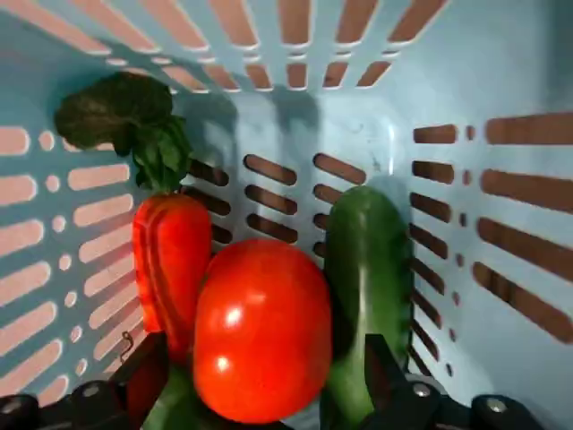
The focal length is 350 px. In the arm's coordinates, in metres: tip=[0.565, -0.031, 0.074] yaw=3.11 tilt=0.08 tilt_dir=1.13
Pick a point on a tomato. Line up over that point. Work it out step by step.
Tomato: pixel (261, 349)
Where the gripper would land: (268, 337)
Offset right in the picture ~ -0.001 m
Offset up in the picture ~ 0.001 m
Picture right, in the arm's axes = (cos(yaw), sin(yaw)) = (cos(3.11), sin(3.11)) = (-1.000, 0.032)
Picture up, in the arm's axes = (-sin(yaw), cos(yaw)) = (-0.032, -1.000)
Move = offset right * picture right + offset up * picture up = -0.001 * (-1.000, 0.032) + 0.001 * (-0.032, -1.000) = (0.001, -0.001) m
Goal = tip + move = (0.565, -0.031) + (0.001, -0.001) = (0.566, -0.032) m
Distance to move = sqrt(0.001**2 + (-0.001)**2) = 0.001 m
Lined up already (within 0.02 m)? 0.001 < 0.02, so yes
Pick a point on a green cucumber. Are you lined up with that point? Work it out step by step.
Green cucumber: pixel (369, 246)
Where the gripper would land: (268, 337)
Offset right in the picture ~ 0.050 m
Offset up in the picture ~ 0.035 m
Picture right, in the arm's axes = (cos(yaw), sin(yaw)) = (cos(3.11), sin(3.11)) = (-1.000, 0.032)
Picture up, in the arm's axes = (-sin(yaw), cos(yaw)) = (-0.032, -1.000)
Move = offset right * picture right + offset up * picture up = 0.050 * (-1.000, 0.032) + 0.035 * (-0.032, -1.000) = (-0.051, -0.033) m
Goal = tip + move = (0.565, -0.031) + (-0.051, -0.033) = (0.514, -0.064) m
Distance to move = sqrt((-0.051)**2 + (-0.033)**2) = 0.061 m
Lined up (within 0.02 m)? 0.061 >= 0.02, so no
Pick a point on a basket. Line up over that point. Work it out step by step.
Basket: pixel (432, 102)
Where the gripper would land: (268, 337)
Offset right in the picture ~ 0.065 m
Offset up in the picture ~ 0.100 m
Picture right, in the arm's axes = (cos(yaw), sin(yaw)) = (cos(3.11), sin(3.11)) = (-1.000, 0.032)
Picture up, in the arm's axes = (-sin(yaw), cos(yaw)) = (-0.032, -1.000)
Move = offset right * picture right + offset up * picture up = 0.065 * (-1.000, 0.032) + 0.100 * (-0.032, -1.000) = (-0.068, -0.098) m
Goal = tip + move = (0.565, -0.031) + (-0.068, -0.098) = (0.497, -0.129) m
Distance to move = sqrt((-0.068)**2 + (-0.098)**2) = 0.119 m
Lined up already (within 0.02 m)? 0.119 >= 0.02, so no
